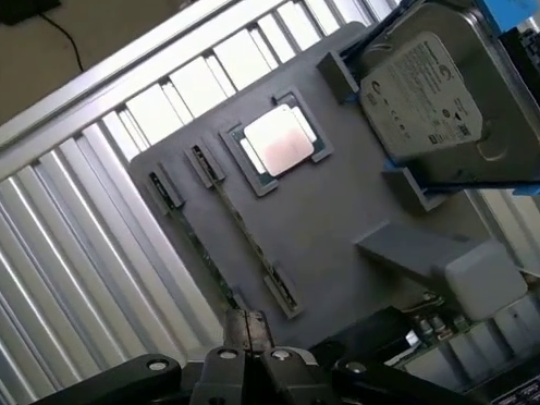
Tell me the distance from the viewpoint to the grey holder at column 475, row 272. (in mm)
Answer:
Depth: 185 mm.
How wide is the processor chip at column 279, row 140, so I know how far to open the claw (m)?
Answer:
Somewhere near 0.049 m.
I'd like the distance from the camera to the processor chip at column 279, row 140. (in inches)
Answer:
Roughly 12.2 in.
